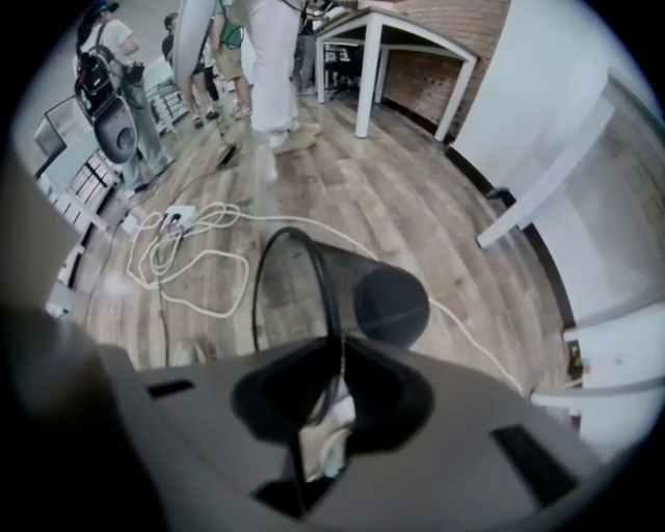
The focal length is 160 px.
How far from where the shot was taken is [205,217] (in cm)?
53.2

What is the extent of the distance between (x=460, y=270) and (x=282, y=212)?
27.08 inches

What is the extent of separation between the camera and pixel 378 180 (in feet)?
2.134

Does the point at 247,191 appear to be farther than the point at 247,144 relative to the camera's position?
No

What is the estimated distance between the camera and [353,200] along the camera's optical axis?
586 mm

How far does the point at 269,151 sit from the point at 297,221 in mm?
614

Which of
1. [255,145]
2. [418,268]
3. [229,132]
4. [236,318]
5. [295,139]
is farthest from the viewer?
[229,132]

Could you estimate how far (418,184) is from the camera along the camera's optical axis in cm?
65.8

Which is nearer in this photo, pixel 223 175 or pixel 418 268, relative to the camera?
pixel 418 268

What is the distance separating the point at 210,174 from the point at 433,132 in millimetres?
1709

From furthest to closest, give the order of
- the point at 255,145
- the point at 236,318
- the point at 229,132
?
the point at 229,132, the point at 255,145, the point at 236,318

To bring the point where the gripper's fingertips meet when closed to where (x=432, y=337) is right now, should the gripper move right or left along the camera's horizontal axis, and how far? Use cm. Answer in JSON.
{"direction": "right", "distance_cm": 28.4}

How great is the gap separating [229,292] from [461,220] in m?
0.941

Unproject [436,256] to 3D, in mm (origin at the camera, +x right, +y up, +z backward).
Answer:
(353, 18, -491)

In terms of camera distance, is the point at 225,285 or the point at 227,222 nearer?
the point at 225,285

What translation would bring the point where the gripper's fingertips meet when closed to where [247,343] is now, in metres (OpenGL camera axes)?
(-0.230, -0.167, -0.250)

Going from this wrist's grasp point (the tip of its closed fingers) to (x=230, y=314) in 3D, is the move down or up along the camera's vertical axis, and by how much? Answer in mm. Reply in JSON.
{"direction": "down", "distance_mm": 100}

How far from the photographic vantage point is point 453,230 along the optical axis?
546mm

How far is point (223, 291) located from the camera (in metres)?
0.413

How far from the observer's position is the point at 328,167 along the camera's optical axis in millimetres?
681

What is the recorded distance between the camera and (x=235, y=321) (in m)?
0.379

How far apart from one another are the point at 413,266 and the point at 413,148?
89.8 centimetres

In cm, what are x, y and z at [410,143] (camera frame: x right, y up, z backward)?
(52.0, 81.7, -86.9)

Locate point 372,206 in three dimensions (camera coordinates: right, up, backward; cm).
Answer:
(14.1, 21.4, -57.6)

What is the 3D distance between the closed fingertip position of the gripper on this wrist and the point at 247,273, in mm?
426

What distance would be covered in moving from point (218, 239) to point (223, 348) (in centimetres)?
37.5

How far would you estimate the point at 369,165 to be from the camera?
0.701 metres
